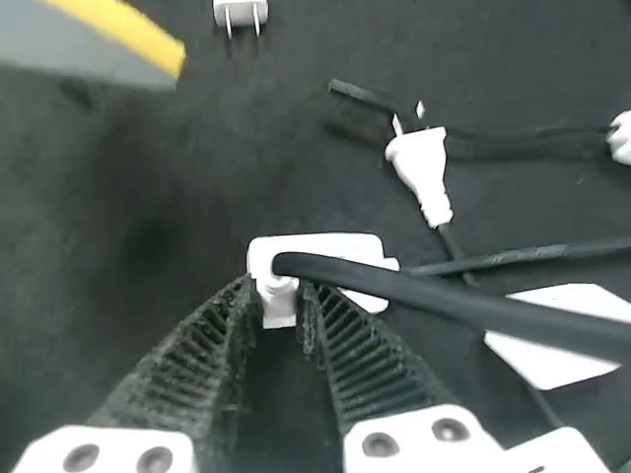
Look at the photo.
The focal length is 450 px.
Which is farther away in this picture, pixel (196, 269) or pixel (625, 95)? pixel (625, 95)
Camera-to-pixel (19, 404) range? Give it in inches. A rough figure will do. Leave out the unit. 6
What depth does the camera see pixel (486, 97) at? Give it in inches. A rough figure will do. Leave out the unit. 8
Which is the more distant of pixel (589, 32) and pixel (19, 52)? pixel (589, 32)
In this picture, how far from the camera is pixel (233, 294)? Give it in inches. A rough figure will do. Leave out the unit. 5
